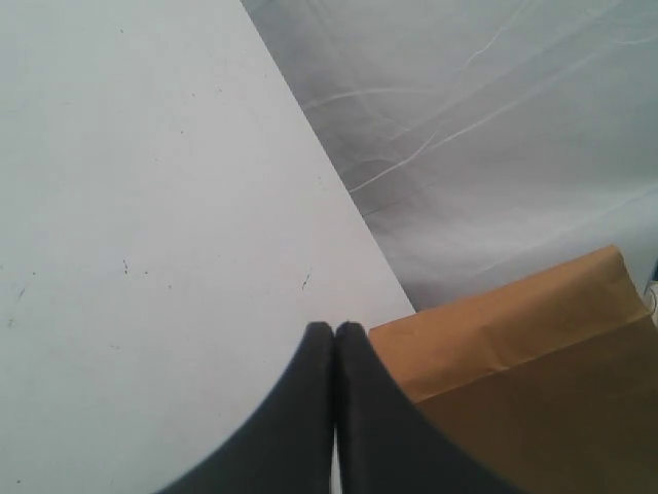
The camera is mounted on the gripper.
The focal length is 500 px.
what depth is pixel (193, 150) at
Roughly 43.2 cm
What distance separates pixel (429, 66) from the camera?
Roughly 76.4 cm
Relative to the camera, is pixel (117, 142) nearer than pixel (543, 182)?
Yes
